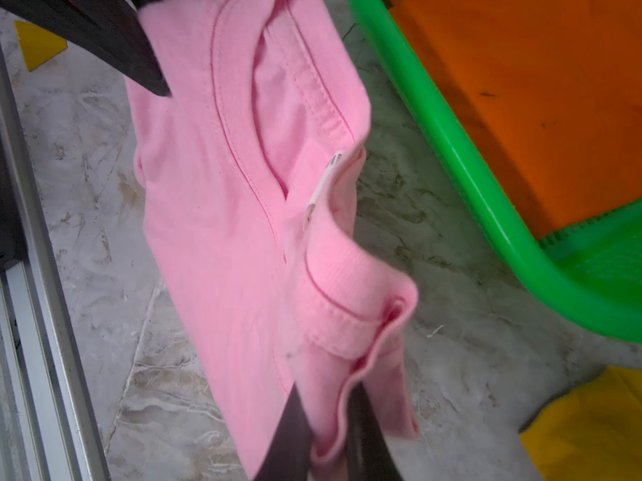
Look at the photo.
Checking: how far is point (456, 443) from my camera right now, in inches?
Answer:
Its depth is about 8.0 inches.
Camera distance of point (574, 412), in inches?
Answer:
Around 7.3 inches.
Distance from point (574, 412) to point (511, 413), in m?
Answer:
Just about 0.038 meters.
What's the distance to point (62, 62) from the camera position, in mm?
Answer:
341 millimeters, roughly.
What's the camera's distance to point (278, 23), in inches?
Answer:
Its depth is about 5.1 inches.
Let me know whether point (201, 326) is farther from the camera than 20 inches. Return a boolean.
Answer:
False
